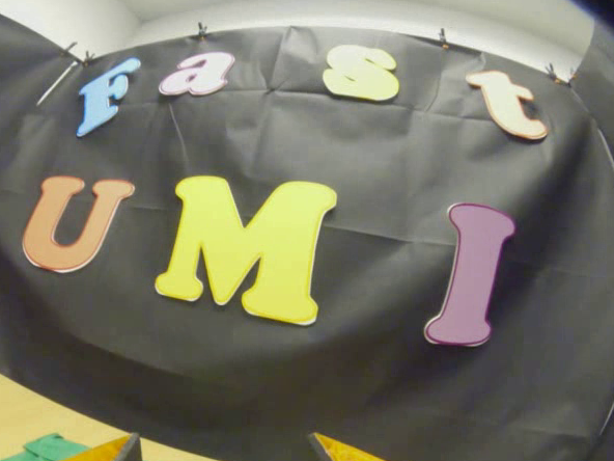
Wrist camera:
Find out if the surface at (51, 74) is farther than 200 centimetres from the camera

no

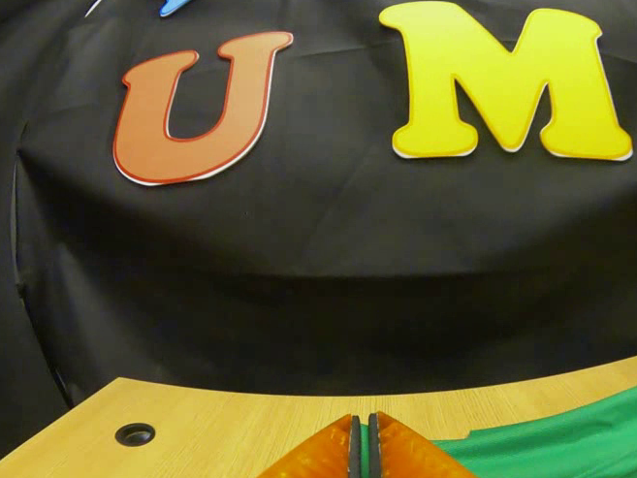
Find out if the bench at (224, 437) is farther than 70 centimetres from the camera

no

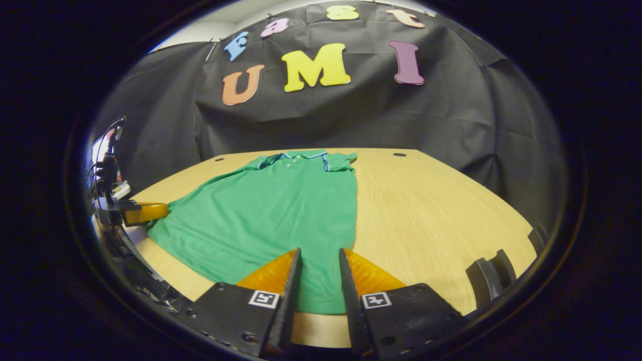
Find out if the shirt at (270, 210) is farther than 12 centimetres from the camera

yes

